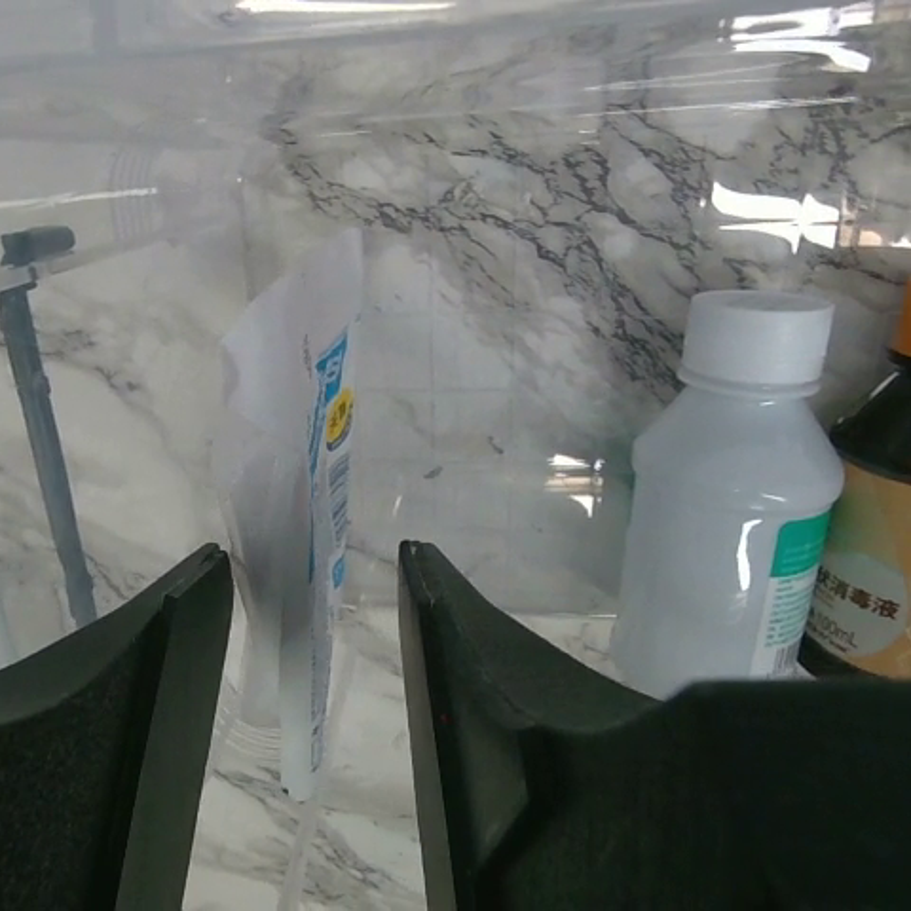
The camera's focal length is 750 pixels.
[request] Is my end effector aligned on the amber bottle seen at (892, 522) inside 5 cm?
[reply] no
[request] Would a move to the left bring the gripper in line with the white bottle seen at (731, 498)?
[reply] no
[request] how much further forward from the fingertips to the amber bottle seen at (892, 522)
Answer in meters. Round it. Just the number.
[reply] 0.01
